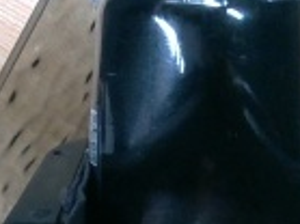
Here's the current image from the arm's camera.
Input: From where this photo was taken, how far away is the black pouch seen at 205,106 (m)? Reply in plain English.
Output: The black pouch seen at 205,106 has a depth from the camera of 0.076 m.
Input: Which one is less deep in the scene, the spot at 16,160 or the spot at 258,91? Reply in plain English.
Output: In the depth comparison of the spot at 16,160 and the spot at 258,91, the closer one is the spot at 258,91.
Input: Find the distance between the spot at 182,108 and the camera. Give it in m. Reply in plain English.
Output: Judging by eye, the spot at 182,108 is 0.076 m from the camera.
